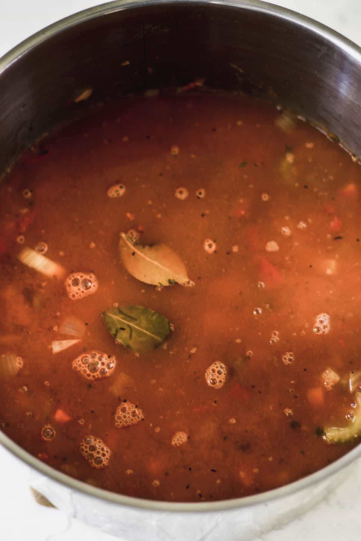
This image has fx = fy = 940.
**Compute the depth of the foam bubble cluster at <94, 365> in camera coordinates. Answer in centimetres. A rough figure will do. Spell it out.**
Fifty-one centimetres

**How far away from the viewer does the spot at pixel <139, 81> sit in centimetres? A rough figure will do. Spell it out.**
Fifty-seven centimetres

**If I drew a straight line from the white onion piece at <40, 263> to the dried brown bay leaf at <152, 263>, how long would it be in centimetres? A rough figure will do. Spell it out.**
Six centimetres

